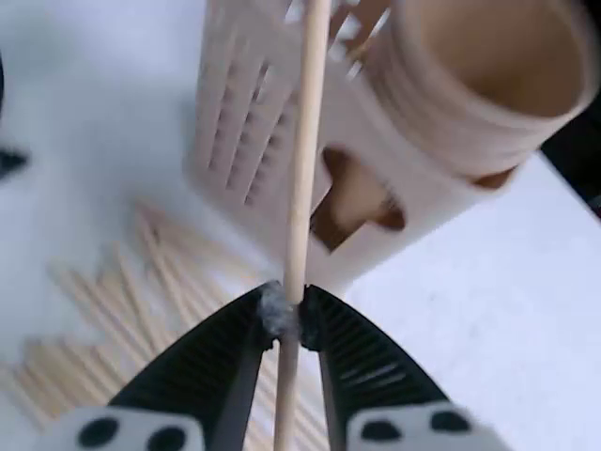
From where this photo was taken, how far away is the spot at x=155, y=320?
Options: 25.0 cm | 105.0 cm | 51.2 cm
25.0 cm
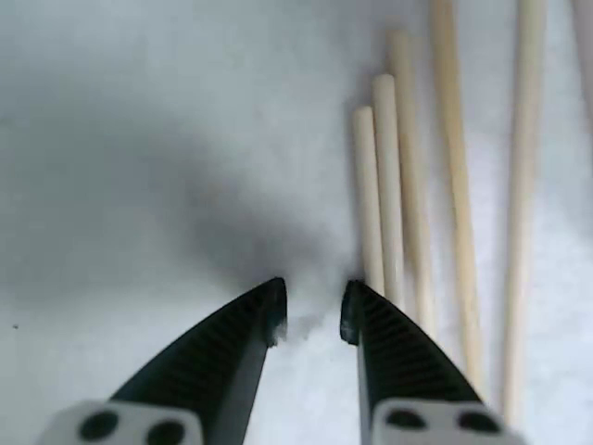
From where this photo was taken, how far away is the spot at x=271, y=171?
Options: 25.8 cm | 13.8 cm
13.8 cm
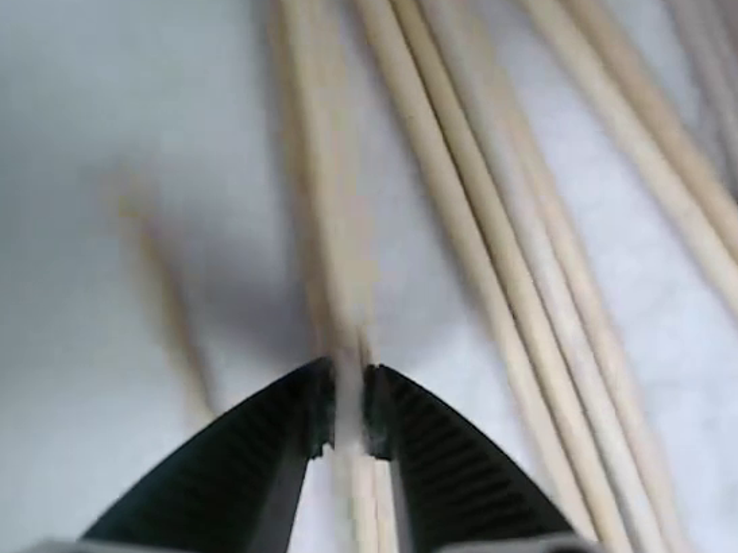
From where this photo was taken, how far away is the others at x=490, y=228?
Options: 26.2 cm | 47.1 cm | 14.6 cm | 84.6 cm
14.6 cm
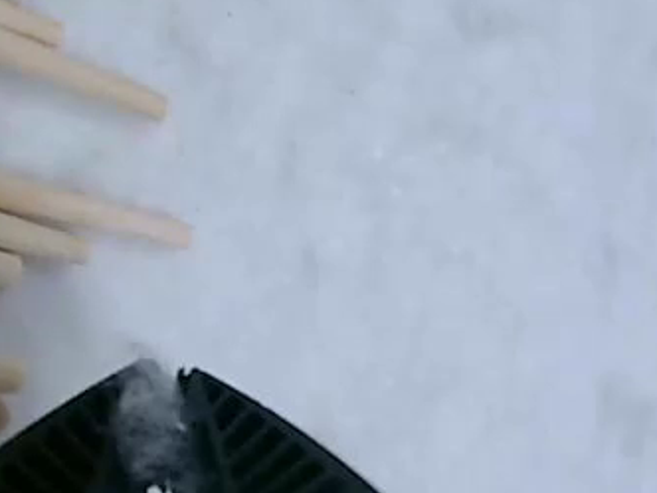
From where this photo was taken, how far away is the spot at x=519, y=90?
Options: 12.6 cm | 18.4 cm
18.4 cm
